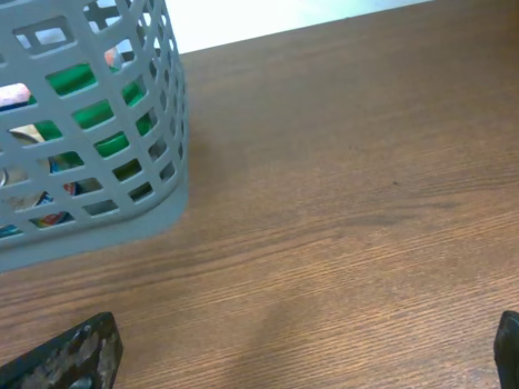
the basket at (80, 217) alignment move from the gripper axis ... left by 6.7 inches, down by 2.0 inches
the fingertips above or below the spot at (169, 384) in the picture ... above
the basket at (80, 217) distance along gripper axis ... 6.4 inches
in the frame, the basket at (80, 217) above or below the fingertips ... above
